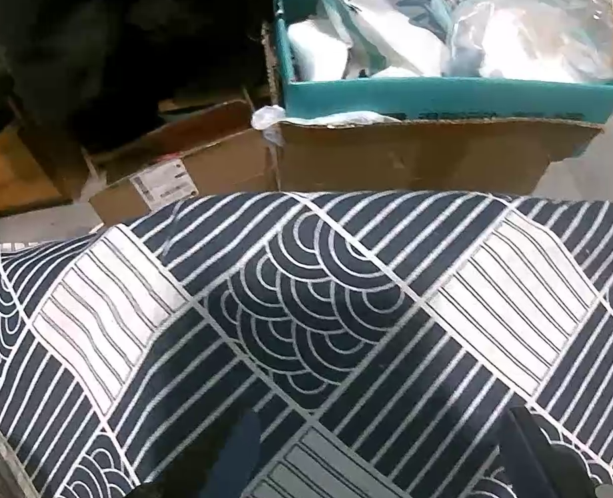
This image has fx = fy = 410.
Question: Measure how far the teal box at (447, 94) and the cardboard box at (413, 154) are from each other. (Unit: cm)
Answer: 7.6 cm

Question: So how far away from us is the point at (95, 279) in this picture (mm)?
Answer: 189 mm

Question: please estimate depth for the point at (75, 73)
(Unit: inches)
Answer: 14.2 in

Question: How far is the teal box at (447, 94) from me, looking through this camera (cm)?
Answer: 31.5 cm

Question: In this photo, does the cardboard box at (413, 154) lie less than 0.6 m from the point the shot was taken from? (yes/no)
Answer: yes

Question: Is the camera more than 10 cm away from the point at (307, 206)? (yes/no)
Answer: yes

